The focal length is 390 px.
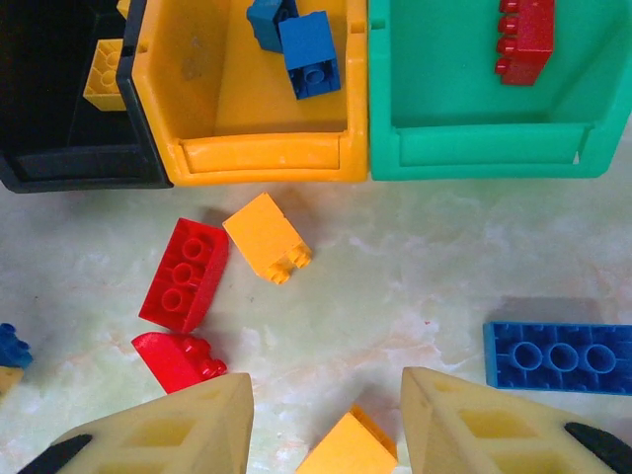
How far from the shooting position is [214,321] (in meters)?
0.240

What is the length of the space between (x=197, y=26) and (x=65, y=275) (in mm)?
191

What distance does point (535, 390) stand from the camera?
20.0cm

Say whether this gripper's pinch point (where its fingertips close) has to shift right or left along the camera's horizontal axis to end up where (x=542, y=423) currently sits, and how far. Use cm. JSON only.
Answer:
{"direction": "right", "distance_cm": 3.5}

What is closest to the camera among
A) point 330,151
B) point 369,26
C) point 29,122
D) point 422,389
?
point 422,389

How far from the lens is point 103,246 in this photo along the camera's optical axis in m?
0.267

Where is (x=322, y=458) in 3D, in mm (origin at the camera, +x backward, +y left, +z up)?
(-181, -2, -105)

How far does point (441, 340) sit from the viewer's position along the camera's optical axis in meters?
0.215

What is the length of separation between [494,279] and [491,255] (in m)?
0.014

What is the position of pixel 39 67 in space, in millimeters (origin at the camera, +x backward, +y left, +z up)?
(-270, 198, 121)

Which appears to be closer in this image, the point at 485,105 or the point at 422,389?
the point at 422,389

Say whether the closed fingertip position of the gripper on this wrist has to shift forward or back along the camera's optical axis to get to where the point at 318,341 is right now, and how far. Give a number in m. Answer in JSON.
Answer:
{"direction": "forward", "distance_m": 0.133}

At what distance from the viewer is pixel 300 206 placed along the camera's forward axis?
0.250 m

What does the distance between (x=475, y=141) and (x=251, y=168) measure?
4.84 inches

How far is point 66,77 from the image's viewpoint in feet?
0.960

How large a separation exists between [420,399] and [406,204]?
0.174m

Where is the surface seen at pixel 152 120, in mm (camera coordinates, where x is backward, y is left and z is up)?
(-211, 92, 64)

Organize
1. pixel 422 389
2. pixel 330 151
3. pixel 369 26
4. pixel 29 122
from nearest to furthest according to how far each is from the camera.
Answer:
pixel 422 389, pixel 369 26, pixel 330 151, pixel 29 122

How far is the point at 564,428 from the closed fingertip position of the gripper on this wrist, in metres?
0.050

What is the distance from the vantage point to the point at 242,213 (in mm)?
221

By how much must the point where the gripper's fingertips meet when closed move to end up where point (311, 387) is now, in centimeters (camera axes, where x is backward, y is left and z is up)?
(-12.7, 0.6, -5.0)

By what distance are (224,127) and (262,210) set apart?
3.40 inches

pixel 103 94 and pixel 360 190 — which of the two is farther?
pixel 103 94

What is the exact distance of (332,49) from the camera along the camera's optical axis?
0.234 metres

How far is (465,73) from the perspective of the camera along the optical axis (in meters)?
0.252

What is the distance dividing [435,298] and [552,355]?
0.063 meters

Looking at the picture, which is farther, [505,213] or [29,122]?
[29,122]
